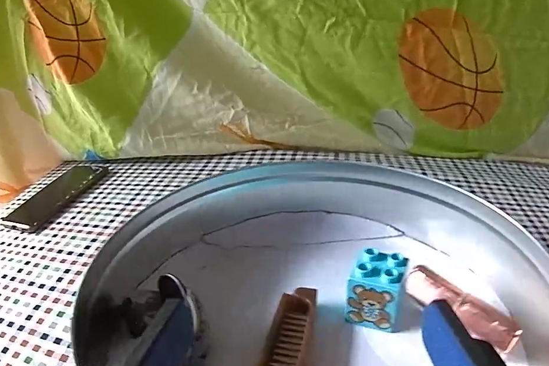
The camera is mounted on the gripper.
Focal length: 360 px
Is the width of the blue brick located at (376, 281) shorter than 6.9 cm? Yes.
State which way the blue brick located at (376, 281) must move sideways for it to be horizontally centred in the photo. left
